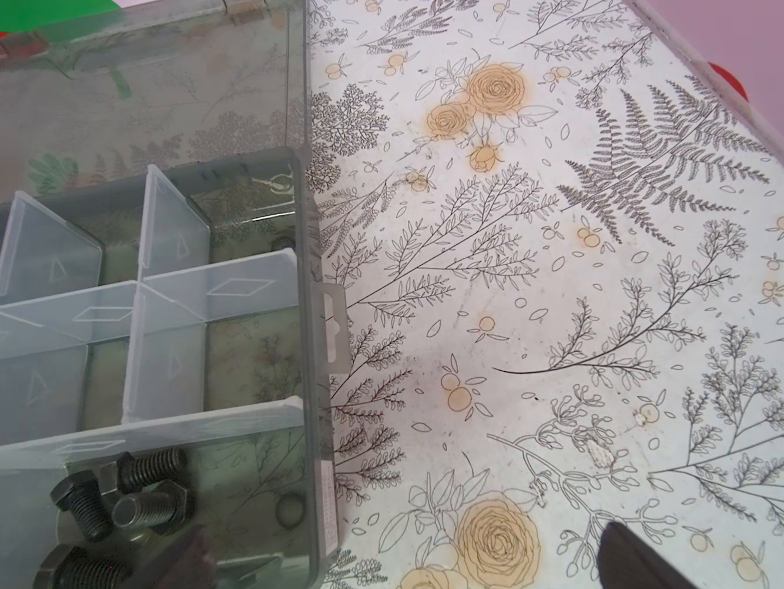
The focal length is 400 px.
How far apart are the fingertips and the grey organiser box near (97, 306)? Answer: 19.7 centimetres
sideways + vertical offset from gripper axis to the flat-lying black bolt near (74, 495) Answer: Left by 16.5 centimetres, down by 6.9 centimetres
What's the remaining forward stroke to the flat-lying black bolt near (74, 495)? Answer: 7.5 centimetres
